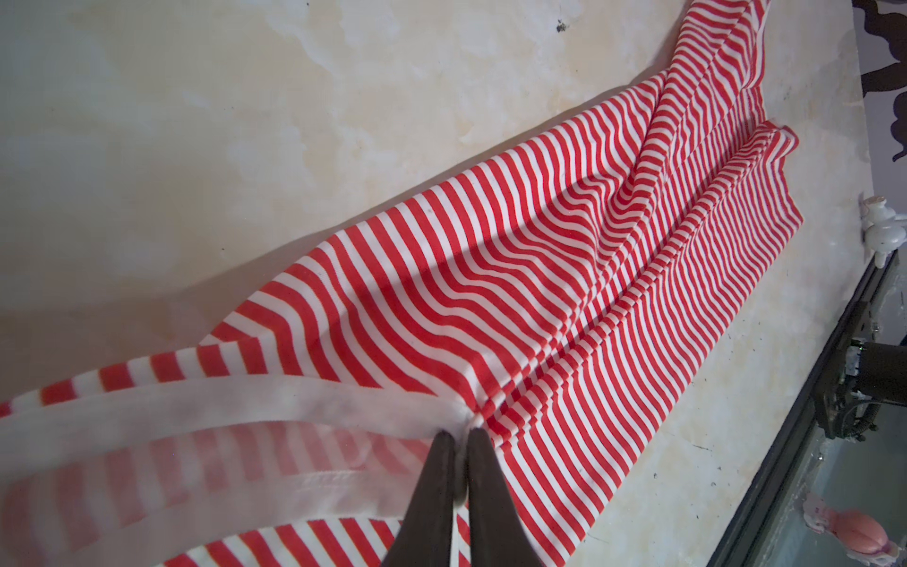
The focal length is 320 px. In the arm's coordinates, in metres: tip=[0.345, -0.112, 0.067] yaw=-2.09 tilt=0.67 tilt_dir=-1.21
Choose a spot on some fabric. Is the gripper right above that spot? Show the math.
Fabric: pixel (527, 305)
Where the gripper would land: (456, 455)
Offset right in the image ≈ 0.061 m
Offset up in the image ≈ 0.038 m
Image right, in the arm's axes = (cos(yaw), sin(yaw)) = (cos(-2.09), sin(-2.09)) = (-0.496, -0.868)
Image up, in the arm's axes = (-sin(yaw), cos(yaw)) = (0.868, -0.496)
Move = offset right * image right + offset up * image up = 0.061 * (-0.496, -0.868) + 0.038 * (0.868, -0.496) = (0.003, -0.072) m
Goal = tip + move = (0.345, -0.112) + (0.003, -0.072) = (0.348, -0.184) m
Length of the move = sqrt(0.003^2 + (-0.072)^2) = 0.072 m
Lined up (within 0.02 m)? 0.072 >= 0.02, so no
